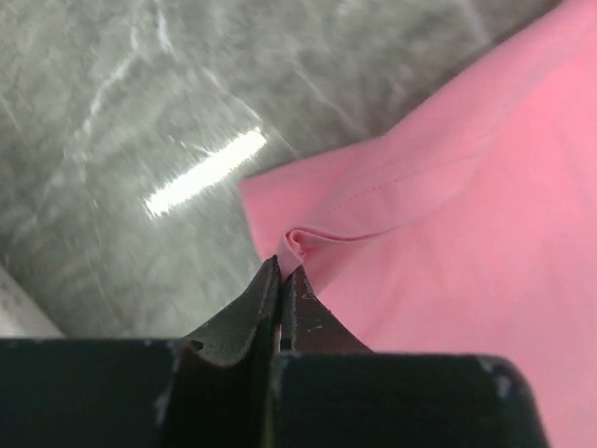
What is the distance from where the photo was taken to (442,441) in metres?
0.029

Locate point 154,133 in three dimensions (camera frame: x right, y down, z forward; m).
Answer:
(-0.080, -0.050, 0.232)

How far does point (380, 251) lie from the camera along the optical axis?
220 millimetres

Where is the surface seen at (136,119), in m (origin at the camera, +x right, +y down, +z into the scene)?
(-0.089, -0.058, 0.230)

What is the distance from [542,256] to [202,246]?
0.199 m

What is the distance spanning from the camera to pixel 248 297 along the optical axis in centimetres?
10.6

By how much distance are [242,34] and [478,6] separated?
0.128 meters

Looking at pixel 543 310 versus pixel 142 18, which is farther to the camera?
pixel 543 310

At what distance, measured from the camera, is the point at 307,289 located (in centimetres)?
11.3

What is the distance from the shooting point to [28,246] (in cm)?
24.4

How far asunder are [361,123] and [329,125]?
0.018 meters

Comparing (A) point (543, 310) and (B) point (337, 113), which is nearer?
(B) point (337, 113)

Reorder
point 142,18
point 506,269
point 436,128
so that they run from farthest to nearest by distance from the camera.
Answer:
point 506,269 → point 142,18 → point 436,128

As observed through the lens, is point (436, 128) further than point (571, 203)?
No

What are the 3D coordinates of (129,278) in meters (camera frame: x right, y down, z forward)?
(-0.101, 0.033, 0.250)

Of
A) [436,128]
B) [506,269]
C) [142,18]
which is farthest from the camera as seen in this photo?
[506,269]

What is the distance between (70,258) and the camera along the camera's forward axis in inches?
9.68

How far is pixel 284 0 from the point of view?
0.716ft

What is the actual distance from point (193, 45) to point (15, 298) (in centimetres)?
16.7

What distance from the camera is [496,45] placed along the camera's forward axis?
226 mm

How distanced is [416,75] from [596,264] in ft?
0.517

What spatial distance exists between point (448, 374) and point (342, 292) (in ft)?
0.630

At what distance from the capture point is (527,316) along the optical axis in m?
0.254
